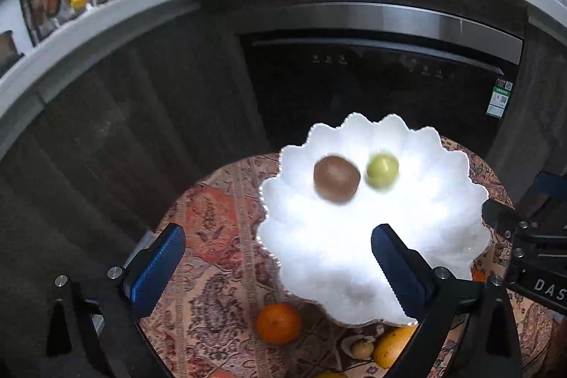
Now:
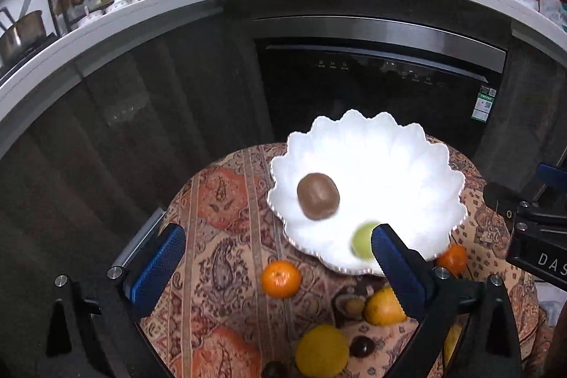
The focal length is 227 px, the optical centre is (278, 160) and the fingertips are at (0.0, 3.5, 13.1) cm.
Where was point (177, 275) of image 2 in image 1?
[168, 314]
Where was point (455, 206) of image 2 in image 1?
[476, 227]
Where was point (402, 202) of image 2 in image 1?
[415, 221]
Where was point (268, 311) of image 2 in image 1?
[266, 355]
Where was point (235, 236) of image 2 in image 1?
[226, 271]
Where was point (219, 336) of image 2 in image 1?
out of view
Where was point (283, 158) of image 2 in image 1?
[275, 179]
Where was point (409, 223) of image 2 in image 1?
[424, 244]
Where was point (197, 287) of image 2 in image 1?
[190, 328]
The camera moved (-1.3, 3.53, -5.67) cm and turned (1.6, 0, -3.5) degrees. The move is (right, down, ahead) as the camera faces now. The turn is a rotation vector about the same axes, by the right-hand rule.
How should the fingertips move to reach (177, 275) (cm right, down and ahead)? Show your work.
In image 1: (168, 314)
Lens distortion: too large to triangulate
Depth ≈ 27.7 cm
Right of the camera ≈ -14.8 cm
Down from the camera ≈ 16.8 cm
From the fingertips = (right, down, depth) - fingertips = (-14.8, 16.8, 27.7) - (0.0, 3.5, 13.1) = (-14.8, 13.3, 14.6) cm
Between the fingers? no
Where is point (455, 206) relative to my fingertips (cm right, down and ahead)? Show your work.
In image 1: (476, 227)
Lens distortion: too large to triangulate
Depth ≈ 23.0 cm
Right of the camera ≈ 23.8 cm
Down from the camera ≈ 6.1 cm
From the fingertips = (right, down, depth) - fingertips = (23.8, 6.1, 23.0) - (0.0, 3.5, 13.1) = (23.8, 2.6, 9.9) cm
Between the fingers? no
